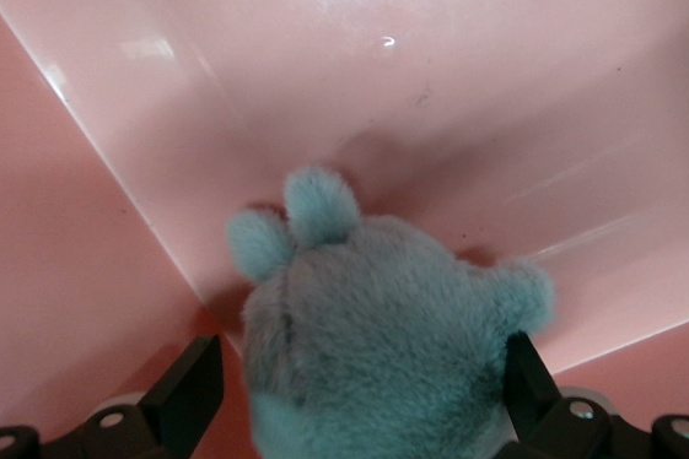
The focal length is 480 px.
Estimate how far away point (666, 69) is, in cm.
16.0
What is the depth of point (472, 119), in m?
0.165
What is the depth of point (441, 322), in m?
0.133
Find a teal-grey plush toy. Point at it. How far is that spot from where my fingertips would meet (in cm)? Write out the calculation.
Where the fingertips would meet: at (361, 341), depth ~ 16.4 cm
Teal-grey plush toy: at (391, 351), depth ~ 13.0 cm
Forward = object depth - fingertip depth = 13.0 - 16.4 = -3.4 cm
Right of the fingertips ~ 1.0 cm
Down from the fingertips ~ -1.0 cm
Distance = sqrt(forward**2 + right**2 + down**2) = sqrt((-3.4)**2 + 1.0**2 + (-1.0)**2) = 3.7 cm
